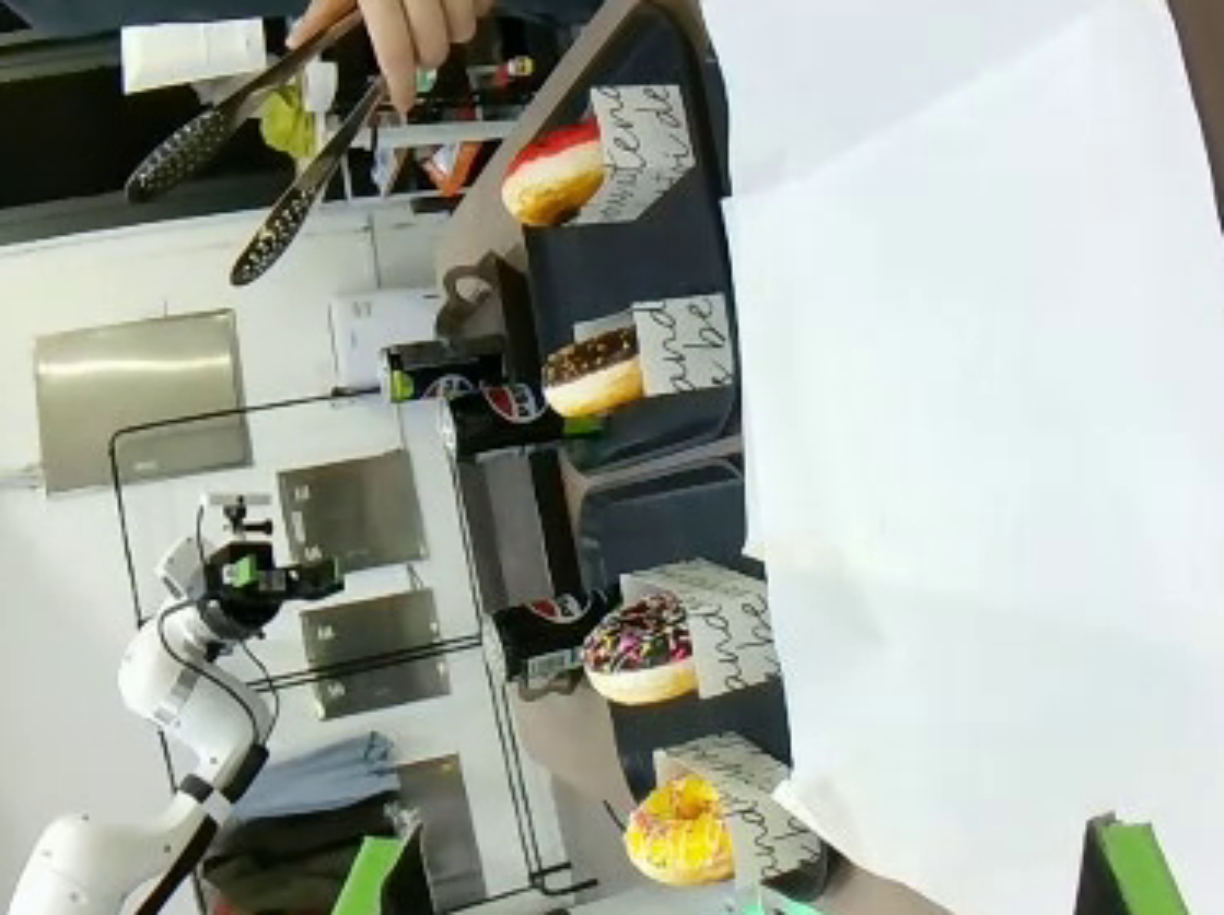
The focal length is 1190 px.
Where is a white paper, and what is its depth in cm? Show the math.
Location: (687, 336)
Edges: (678, 300), (691, 391)
Size in the image = sqrt((691 - 678)^2 + (391 - 300)^2) = 92 px
True size: about 5.1 cm
Distance = focal length * true size / size in the image = 1190 * 5.1 / 92 = 66.0 cm
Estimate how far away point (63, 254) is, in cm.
391.3
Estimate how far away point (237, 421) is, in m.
4.24
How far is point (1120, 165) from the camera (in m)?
0.35
